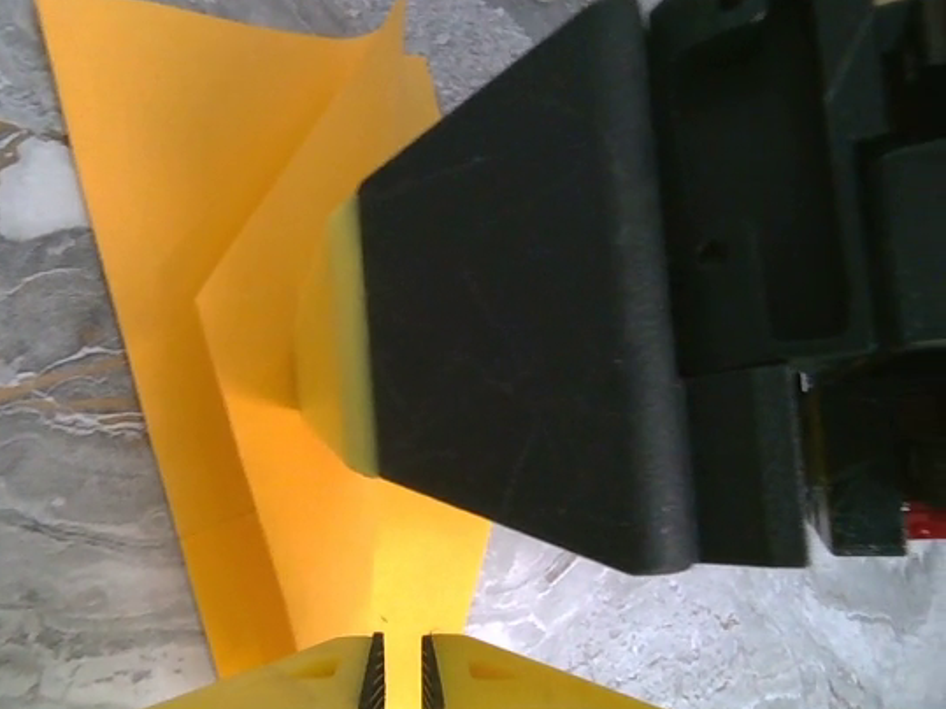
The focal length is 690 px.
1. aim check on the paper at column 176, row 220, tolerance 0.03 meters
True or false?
false
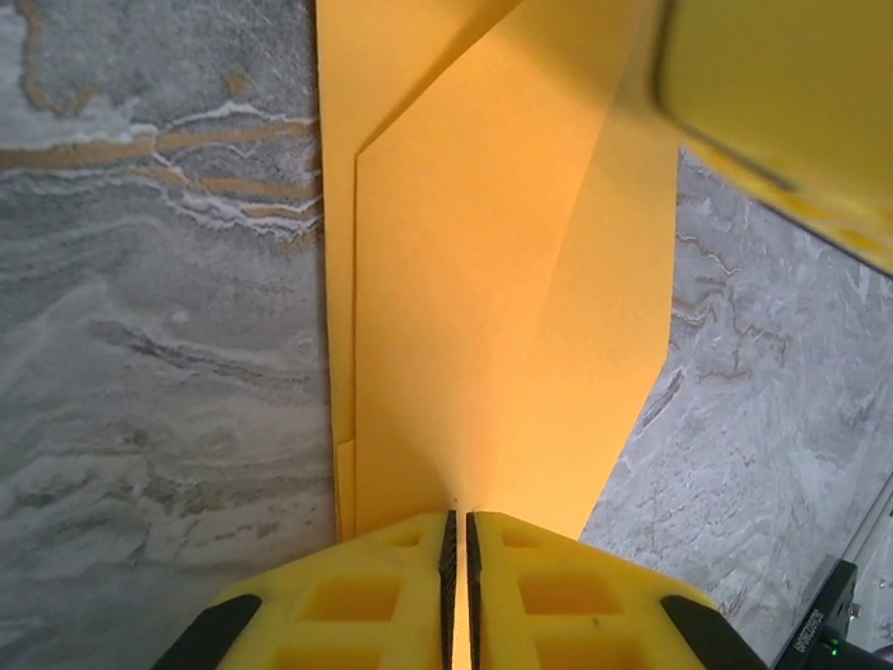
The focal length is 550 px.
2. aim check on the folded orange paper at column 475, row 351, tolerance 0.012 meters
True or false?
false
